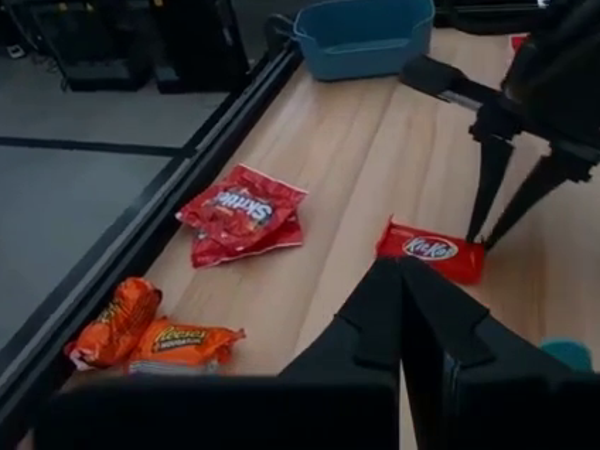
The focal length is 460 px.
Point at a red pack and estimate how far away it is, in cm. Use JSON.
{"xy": [447, 252], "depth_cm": 30.6}
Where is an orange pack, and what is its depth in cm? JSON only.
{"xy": [105, 344], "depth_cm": 26.8}
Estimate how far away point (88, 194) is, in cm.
191.1
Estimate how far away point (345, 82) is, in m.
0.52
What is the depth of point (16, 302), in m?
1.50
